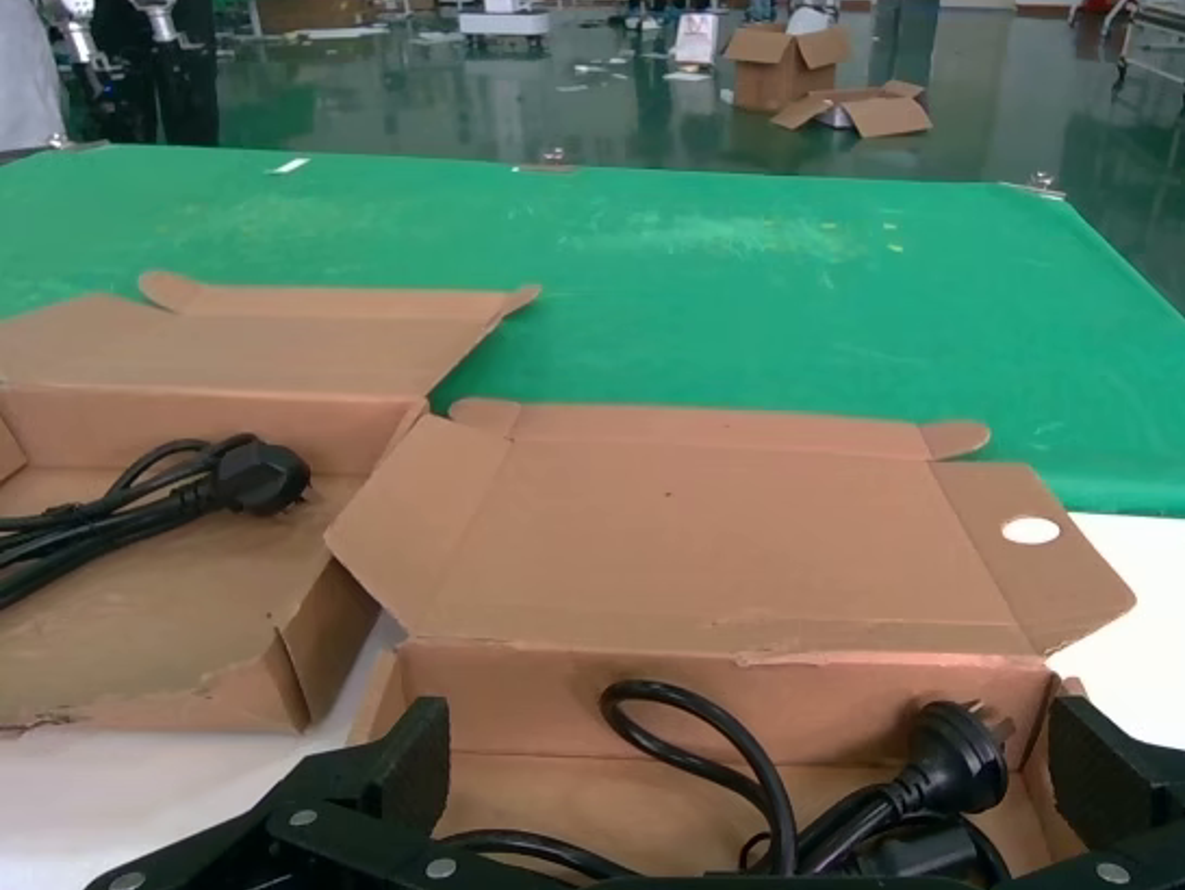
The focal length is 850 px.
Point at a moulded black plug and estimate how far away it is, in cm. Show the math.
Pixel: (263, 478)
Edges: (218, 471), (306, 485)
Size in pixels = sqrt((306 - 218)^2 + (485 - 471)^2) = 89 px
Real size: about 4.2 cm
Depth = focal length * real size / size in pixels = 850 * 4.2 / 89 = 40.1 cm
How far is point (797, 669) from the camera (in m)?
0.31
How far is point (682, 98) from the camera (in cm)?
418.5
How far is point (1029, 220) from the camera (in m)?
0.83
